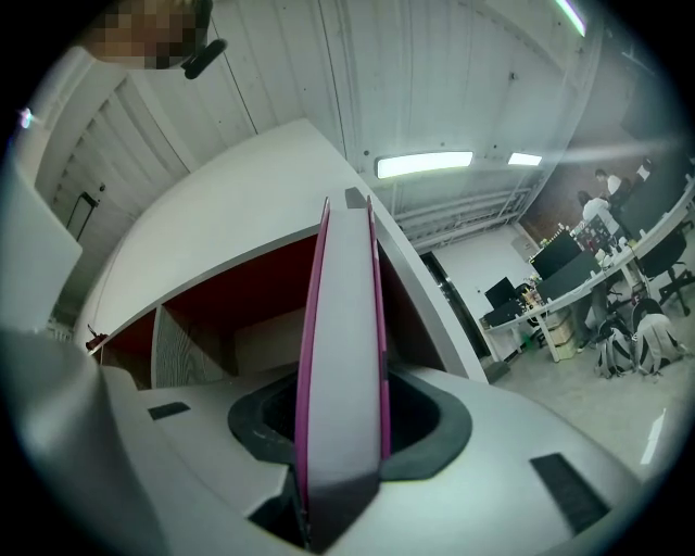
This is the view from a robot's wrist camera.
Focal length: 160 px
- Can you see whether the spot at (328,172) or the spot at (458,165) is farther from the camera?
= spot at (458,165)
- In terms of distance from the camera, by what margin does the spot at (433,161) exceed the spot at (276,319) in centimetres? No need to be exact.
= 107
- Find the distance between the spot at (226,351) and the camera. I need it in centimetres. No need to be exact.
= 20
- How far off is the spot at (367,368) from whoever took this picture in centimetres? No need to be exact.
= 6
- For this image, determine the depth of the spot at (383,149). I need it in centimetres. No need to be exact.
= 150
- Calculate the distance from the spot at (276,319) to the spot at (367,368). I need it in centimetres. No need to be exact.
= 22
